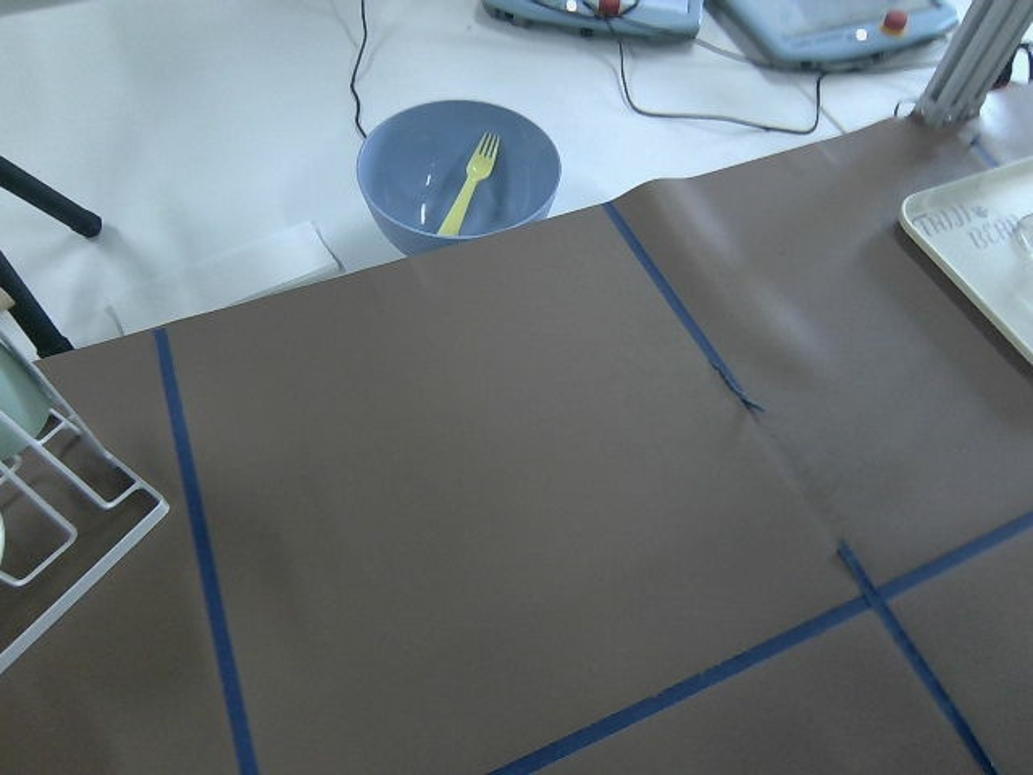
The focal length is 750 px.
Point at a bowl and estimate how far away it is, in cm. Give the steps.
Position in the image: (414, 157)
Edge pixels: (363, 195), (550, 143)
Span in pixels = sqrt((550 - 363)^2 + (195 - 143)^2) = 194 px
Physical span ≈ 19.1 cm
Distance from the camera = focal length * physical span / span in pixels = 750 * 19.1 / 194 = 73.8 cm
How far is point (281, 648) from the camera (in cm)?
46.3
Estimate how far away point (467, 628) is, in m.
0.47
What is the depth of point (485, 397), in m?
0.57
